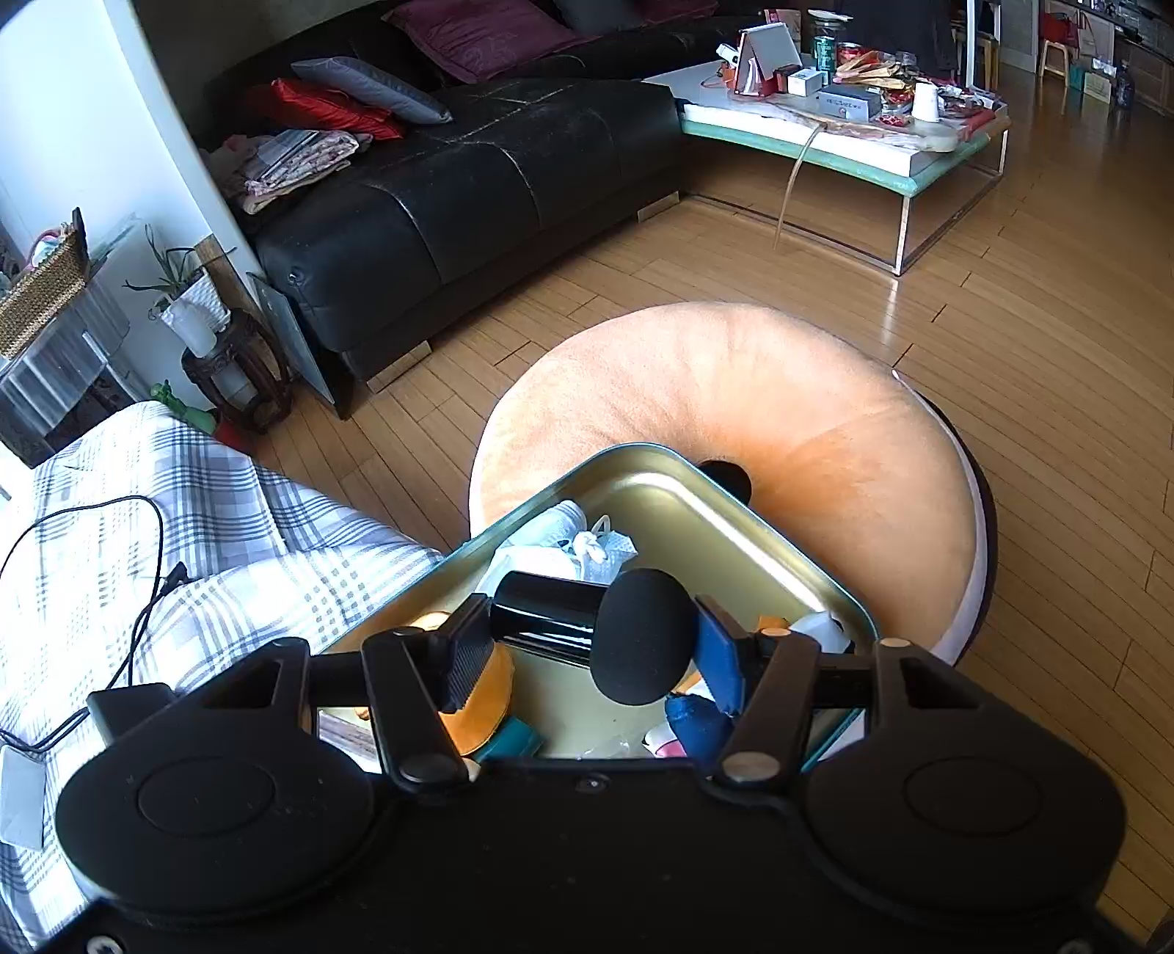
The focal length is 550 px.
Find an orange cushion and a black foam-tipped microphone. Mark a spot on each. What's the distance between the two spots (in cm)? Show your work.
Orange cushion: at (734, 382), depth: about 37.9 cm
Black foam-tipped microphone: at (639, 635), depth: about 12.5 cm
Difference across the image: about 13.9 cm
Depth difference = 37.9 - 12.5 = 25.4 cm
Straight-line distance = sqrt(difference across the image^2 + depth difference^2) = sqrt(13.9^2 + 25.4^2) = 29.0 cm
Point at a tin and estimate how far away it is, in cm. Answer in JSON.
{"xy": [767, 534], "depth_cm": 27.4}
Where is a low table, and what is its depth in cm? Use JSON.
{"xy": [844, 125], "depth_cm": 84.9}
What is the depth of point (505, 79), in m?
1.388
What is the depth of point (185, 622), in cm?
33.1
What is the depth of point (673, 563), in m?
0.304
